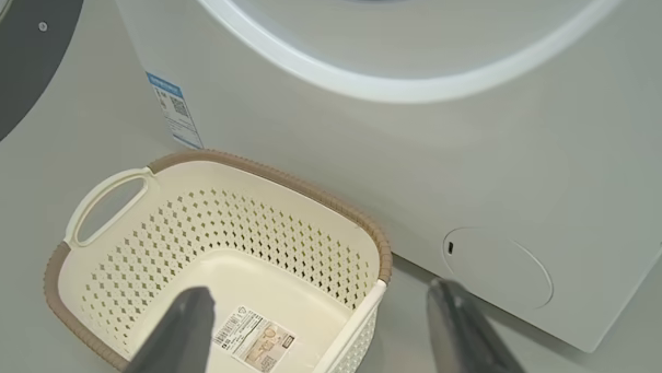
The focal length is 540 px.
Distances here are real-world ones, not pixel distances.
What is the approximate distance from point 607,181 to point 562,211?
47 millimetres

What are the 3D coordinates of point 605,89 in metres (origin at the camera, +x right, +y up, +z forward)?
(0.154, 0.054, 0.312)

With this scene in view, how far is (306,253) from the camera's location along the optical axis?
1.838ft

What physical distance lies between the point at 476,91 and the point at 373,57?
3.91 inches

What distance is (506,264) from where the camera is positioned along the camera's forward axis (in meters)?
0.471

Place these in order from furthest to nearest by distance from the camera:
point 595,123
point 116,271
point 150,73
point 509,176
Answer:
point 150,73
point 116,271
point 509,176
point 595,123

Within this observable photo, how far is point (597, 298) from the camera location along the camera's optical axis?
16.74 inches

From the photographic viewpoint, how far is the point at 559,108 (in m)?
0.339

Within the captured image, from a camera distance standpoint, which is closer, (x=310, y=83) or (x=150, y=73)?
(x=310, y=83)

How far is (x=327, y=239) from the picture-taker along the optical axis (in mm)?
521

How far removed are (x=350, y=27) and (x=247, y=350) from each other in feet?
1.075

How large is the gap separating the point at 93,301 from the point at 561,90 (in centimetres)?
44.4

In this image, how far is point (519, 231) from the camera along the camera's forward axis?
0.434m

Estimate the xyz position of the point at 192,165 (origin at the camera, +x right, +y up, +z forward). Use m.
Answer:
(-0.143, 0.020, 0.558)

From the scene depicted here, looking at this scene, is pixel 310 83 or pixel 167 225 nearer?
pixel 310 83

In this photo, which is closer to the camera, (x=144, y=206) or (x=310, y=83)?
(x=310, y=83)

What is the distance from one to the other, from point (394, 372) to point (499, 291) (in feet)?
0.420

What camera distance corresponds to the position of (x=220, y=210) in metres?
0.596

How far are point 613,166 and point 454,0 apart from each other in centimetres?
14.5

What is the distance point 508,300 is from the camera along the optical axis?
0.503m

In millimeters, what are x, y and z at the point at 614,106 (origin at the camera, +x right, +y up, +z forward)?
(162, 45, 316)

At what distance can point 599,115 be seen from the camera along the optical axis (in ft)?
1.067

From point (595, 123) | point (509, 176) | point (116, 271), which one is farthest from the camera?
point (116, 271)
